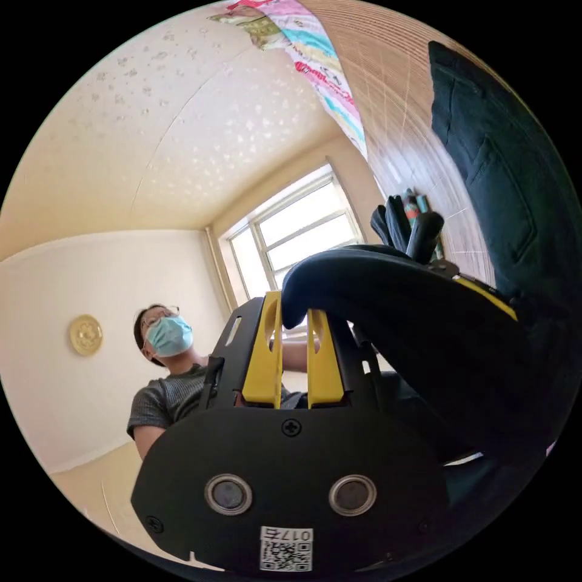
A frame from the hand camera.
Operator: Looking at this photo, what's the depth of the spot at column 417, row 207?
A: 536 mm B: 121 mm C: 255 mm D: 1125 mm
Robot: A
